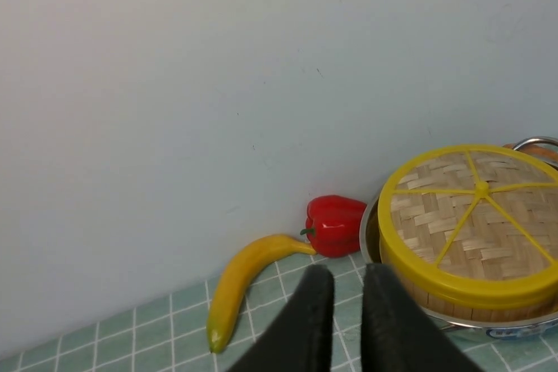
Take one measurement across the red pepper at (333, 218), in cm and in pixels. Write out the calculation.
Actual size ≈ 7.7 cm
Endpoints: (327, 256), (337, 195)
Size in pixels = √((337 - 327)² + (256 - 195)²) = 62 px
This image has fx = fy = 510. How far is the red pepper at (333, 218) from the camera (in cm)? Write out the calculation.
Distance = focal length × actual size / size in pixels = 510 × 7.7 / 62 = 63.3 cm
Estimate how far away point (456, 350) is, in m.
0.080
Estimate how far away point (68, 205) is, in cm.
55.9
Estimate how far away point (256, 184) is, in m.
0.627
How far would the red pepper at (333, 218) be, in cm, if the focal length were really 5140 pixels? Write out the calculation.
Distance = focal length × actual size / size in pixels = 5140 × 7.7 / 62 = 638.4 cm
